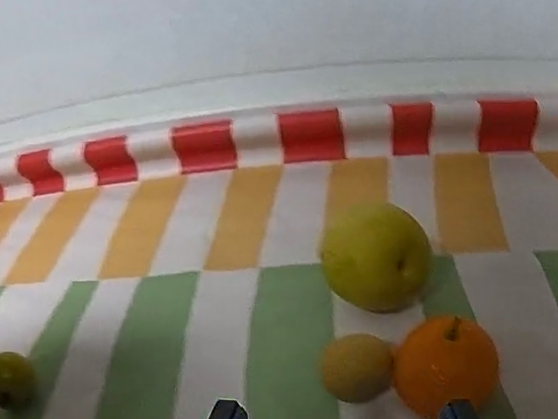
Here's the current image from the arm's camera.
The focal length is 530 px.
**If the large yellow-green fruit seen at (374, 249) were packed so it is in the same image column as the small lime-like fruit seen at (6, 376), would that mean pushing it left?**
Yes.

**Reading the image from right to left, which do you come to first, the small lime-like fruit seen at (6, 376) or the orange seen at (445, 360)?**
The orange.

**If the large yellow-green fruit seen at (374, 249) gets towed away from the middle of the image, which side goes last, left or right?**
Left.

